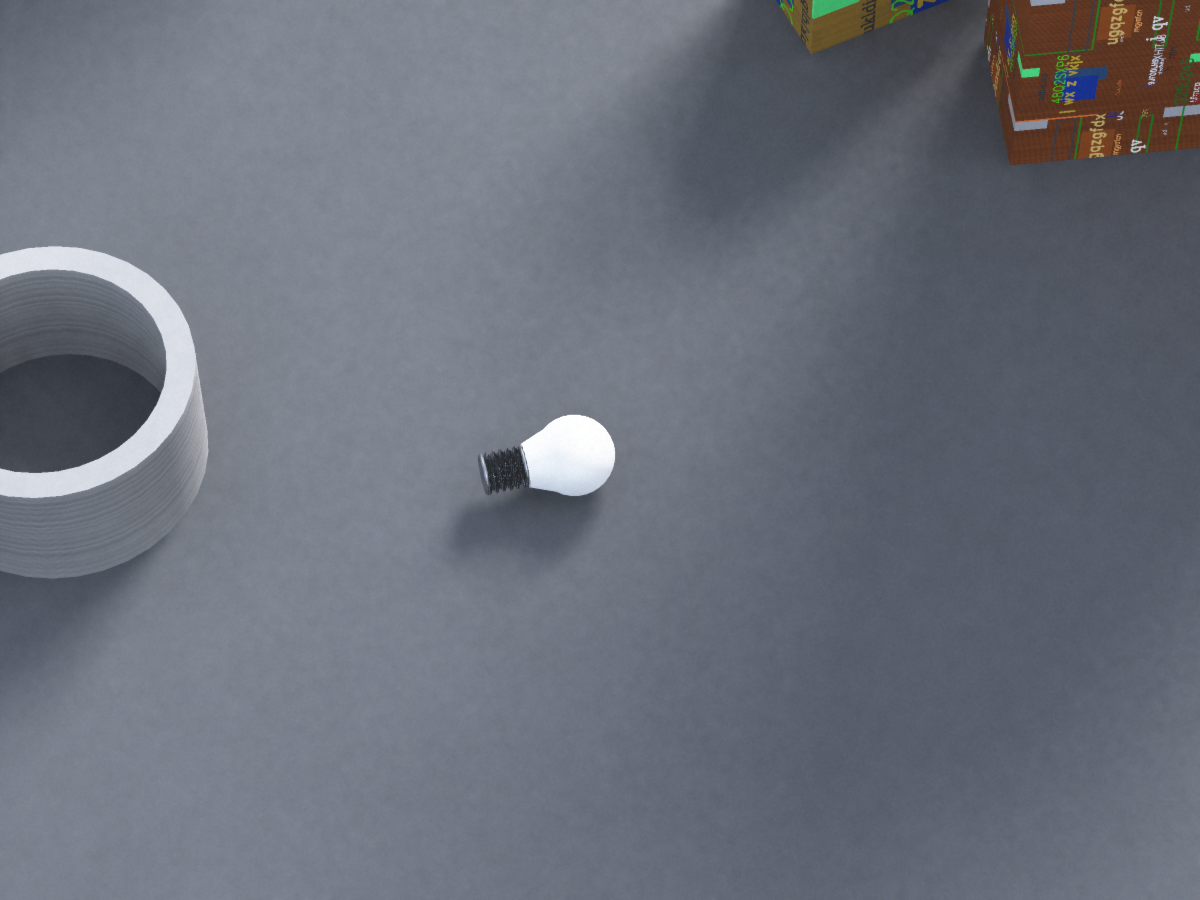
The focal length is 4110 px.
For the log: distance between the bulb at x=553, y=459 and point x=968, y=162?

0.19 meters.

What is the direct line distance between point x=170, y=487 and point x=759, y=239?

0.22 meters.

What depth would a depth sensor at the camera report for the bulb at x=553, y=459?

1.29 meters.

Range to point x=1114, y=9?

1.31 meters.

